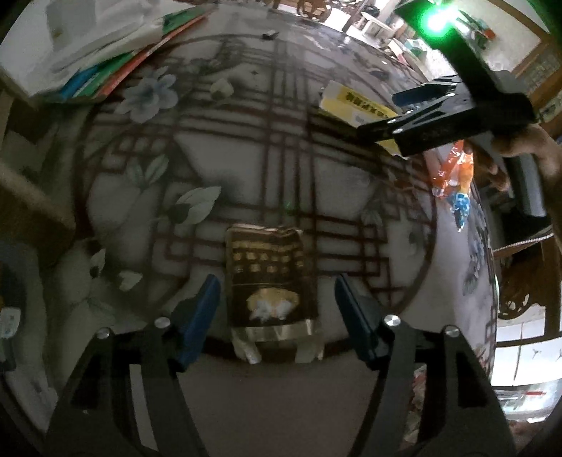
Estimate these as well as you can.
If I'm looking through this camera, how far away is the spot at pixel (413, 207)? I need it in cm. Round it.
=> 23 cm
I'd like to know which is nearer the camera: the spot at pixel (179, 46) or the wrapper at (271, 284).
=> the wrapper at (271, 284)
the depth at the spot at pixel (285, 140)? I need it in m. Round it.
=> 0.20 m
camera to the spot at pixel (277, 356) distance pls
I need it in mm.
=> 136 mm
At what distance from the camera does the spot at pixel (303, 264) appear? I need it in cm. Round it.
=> 16 cm
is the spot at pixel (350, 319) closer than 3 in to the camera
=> no
